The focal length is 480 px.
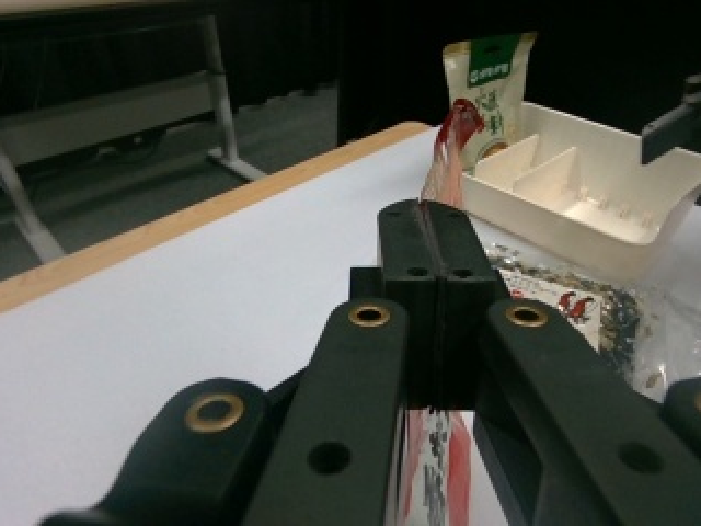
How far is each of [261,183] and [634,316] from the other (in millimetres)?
449

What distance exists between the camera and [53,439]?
1.041 ft

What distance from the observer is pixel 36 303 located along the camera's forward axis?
420 mm

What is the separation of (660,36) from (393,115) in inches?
32.58

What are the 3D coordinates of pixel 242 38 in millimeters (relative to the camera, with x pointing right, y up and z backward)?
(-532, 1113, -2396)

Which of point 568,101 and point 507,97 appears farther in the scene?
point 568,101

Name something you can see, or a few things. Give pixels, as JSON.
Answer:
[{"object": "red packet", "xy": [454, 143]}]

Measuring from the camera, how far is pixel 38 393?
346mm

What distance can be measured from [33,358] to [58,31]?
1098 millimetres

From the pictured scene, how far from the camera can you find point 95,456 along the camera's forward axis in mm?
307

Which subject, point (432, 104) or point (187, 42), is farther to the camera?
point (187, 42)

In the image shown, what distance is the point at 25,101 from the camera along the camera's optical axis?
71.07 inches

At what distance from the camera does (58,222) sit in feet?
5.746

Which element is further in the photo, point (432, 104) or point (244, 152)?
point (244, 152)

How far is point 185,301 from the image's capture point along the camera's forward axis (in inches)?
16.57

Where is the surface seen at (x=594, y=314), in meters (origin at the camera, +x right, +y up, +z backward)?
(0.202, -0.043, -0.378)

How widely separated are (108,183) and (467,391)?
2167mm

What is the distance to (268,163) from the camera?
2.112 metres
